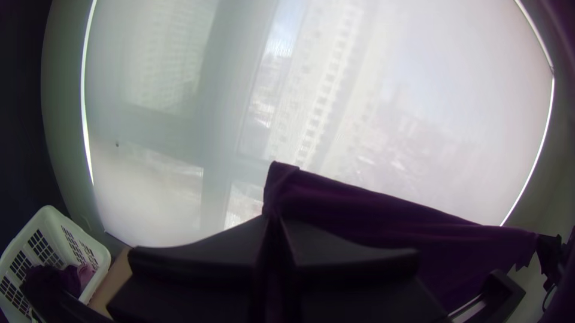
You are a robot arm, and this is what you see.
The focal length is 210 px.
Input: Give me the depth of the surface at (407, 145).
(a) 218mm (b) 422mm
Output: (b)
Input: Tell me the distance from the viewpoint to the surface at (221, 37).
(a) 173mm (b) 340mm
Output: (b)
Input: So how far away from us is the surface at (232, 76) in this picture?
(a) 375mm (b) 210mm
Output: (a)
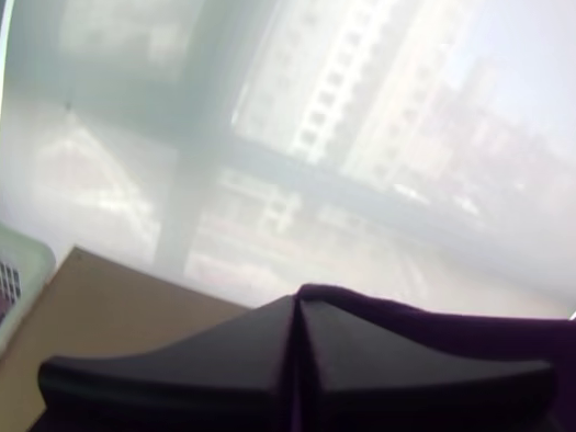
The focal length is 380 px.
Input: Give me the depth of the surface at (455, 252).
(a) 533mm (b) 943mm
Output: (b)
Input: Tell me the distance from the viewpoint to the surface at (537, 288).
(a) 987mm (b) 1723mm (c) 5250mm (d) 3008mm
Output: (a)
Input: So how far away from us is the surface at (146, 149) in this picture?
(a) 1329mm (b) 786mm
Output: (b)
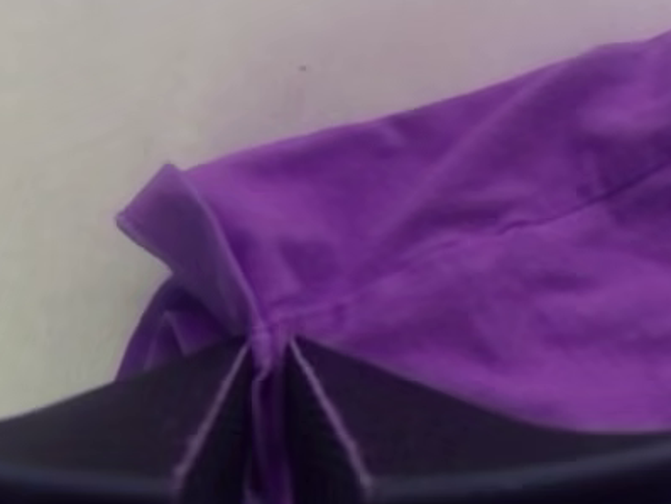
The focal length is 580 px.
Input: Give me the depth of the surface at (553, 315).
(a) 141mm (b) 23mm (c) 77mm (d) 43mm
Output: (a)
Input: Tell me the distance from the viewpoint to the surface at (330, 252).
(a) 79mm (b) 231mm (c) 135mm (d) 394mm
Output: (c)
Input: So how far away from us is the surface at (245, 124) in this picture?
(a) 381mm (b) 144mm (c) 234mm
Output: (b)
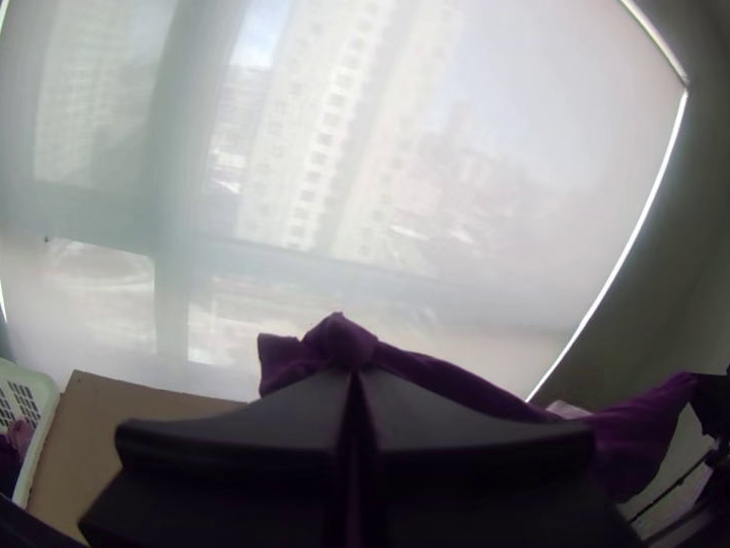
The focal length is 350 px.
Input: Give me the depth of the surface at (628, 205).
(a) 1486mm (b) 911mm
Output: (b)
Input: Tell me the distance from the viewpoint to the surface at (544, 152).
(a) 2468mm (b) 1382mm (c) 433mm (d) 774mm
Output: (d)
Input: So how far away from us is the surface at (157, 68) in this picture?
(a) 1483mm (b) 858mm (c) 287mm (d) 496mm
Output: (d)
